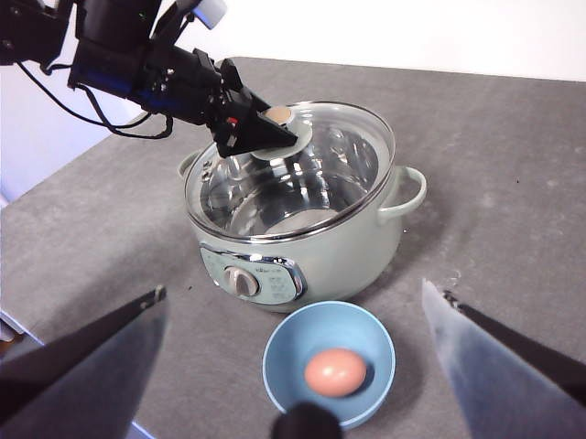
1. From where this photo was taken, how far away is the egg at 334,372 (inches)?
I'd estimate 14.9 in.
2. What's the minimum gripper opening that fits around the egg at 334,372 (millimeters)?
I'd put it at 58 mm.
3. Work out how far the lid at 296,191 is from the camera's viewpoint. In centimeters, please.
Looks like 56.6 cm.
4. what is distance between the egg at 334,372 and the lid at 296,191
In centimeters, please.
I'd say 26.1 cm.
